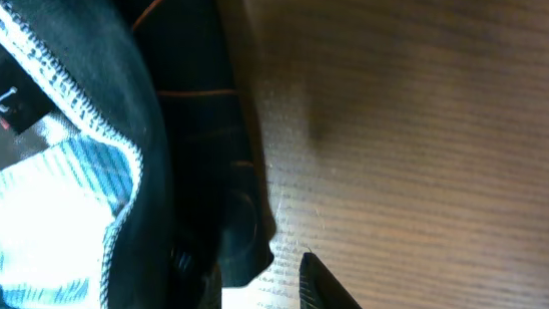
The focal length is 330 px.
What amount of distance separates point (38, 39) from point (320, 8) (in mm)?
83

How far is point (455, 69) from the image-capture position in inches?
4.73

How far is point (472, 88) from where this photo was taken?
0.12 metres

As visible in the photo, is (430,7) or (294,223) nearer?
(430,7)

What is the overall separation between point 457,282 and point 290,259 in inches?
3.06

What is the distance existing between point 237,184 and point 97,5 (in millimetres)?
73

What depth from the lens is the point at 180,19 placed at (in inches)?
4.15

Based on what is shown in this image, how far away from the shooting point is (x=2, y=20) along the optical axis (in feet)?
0.24

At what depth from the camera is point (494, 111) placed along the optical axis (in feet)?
0.41

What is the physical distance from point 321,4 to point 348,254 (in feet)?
0.33

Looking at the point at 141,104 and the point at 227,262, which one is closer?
the point at 141,104

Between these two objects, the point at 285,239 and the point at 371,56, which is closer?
the point at 371,56

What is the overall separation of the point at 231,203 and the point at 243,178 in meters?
0.01

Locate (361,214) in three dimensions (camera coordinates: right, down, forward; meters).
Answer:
(0.036, 0.025, 0.136)

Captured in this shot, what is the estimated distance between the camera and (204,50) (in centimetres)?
10.9

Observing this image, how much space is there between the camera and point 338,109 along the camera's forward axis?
0.12 metres

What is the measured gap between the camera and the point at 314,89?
0.392ft

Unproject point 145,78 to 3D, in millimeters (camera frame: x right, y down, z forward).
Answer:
(-40, -24, 100)

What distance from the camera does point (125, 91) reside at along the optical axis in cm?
9.1

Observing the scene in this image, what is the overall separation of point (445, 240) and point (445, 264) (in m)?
0.01

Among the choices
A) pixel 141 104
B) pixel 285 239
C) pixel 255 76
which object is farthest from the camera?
pixel 285 239

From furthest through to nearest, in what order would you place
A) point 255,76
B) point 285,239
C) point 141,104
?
point 285,239, point 255,76, point 141,104

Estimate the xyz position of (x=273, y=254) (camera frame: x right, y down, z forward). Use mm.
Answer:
(0, 43, 140)
